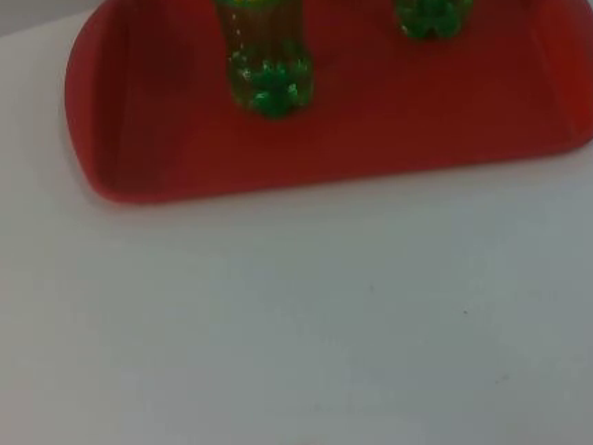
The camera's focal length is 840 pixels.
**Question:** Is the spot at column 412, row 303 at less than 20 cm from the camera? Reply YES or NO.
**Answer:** NO

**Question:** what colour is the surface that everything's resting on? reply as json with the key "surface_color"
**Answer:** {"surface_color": "white"}

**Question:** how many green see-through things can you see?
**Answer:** two of them

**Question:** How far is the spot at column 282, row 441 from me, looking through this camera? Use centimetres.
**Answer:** Somewhere near 44.4 cm.

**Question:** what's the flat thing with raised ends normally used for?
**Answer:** it's normally used for holding or carrying things.

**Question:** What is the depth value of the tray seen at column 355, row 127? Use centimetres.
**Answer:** The depth is 60.6 cm.

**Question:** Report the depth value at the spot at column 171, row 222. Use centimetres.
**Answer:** It's 56.5 cm away.

